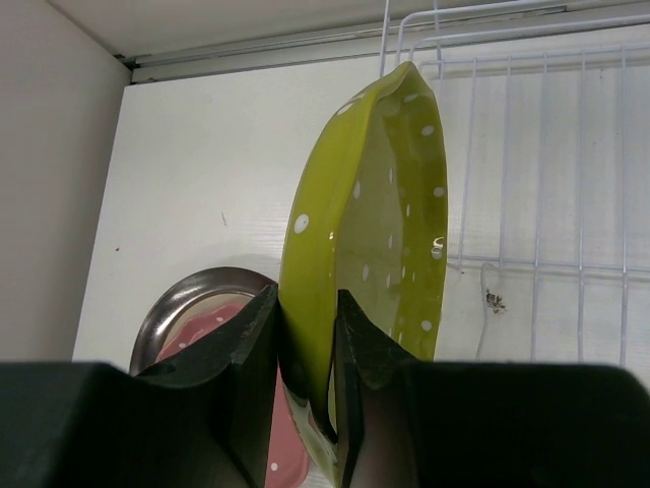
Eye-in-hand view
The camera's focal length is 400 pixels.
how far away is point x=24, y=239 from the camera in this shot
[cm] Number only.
47.2
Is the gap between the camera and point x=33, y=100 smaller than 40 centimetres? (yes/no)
No.
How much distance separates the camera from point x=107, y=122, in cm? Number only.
57.0
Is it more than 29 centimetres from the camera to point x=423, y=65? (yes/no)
Yes.
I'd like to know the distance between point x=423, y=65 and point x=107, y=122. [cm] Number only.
44.6
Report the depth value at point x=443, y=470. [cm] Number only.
3.0
